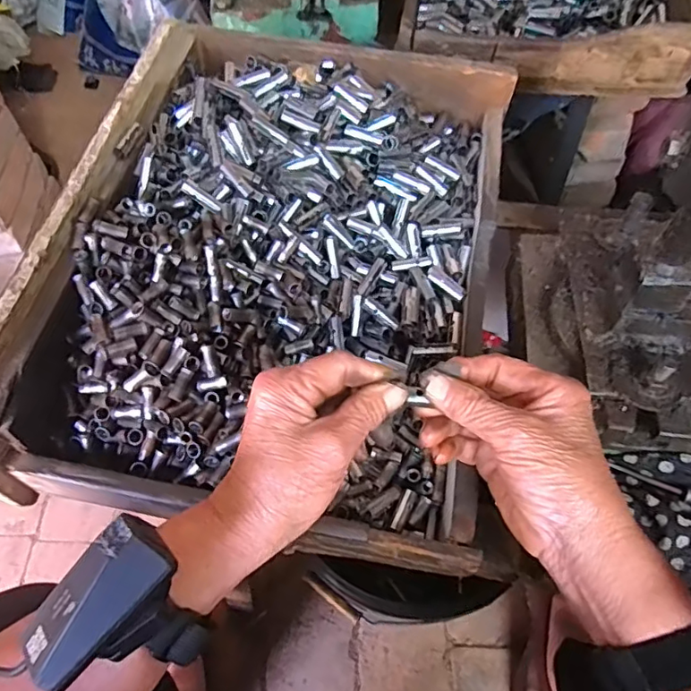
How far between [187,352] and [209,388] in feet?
0.105

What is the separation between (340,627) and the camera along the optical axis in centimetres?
73.0

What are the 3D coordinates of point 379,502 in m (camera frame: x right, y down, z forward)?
(0.024, 0.119, 0.415)

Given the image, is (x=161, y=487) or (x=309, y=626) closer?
(x=161, y=487)

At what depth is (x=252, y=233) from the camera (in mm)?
482

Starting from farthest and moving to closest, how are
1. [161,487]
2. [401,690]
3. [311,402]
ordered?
[401,690] → [161,487] → [311,402]

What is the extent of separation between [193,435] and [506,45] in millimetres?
553

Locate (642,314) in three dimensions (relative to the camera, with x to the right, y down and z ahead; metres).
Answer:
(0.223, -0.023, 0.440)

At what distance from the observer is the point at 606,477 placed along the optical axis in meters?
0.289

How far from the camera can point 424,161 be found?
56.2 cm

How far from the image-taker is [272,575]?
2.456ft

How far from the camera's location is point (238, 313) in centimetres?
44.2

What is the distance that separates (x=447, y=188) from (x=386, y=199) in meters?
0.069

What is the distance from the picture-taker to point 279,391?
0.280 meters

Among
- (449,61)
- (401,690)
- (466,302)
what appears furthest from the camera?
(401,690)

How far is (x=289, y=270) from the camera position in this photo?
0.484 meters

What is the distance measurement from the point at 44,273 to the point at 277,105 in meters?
0.268

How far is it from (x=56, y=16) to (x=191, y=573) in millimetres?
1841

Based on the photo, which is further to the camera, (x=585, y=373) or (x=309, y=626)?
(x=309, y=626)

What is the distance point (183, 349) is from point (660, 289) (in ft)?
1.161

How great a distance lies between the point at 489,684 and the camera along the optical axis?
69.3cm

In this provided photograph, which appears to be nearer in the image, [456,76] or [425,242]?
[425,242]

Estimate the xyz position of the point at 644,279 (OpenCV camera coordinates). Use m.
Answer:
(0.211, -0.046, 0.414)
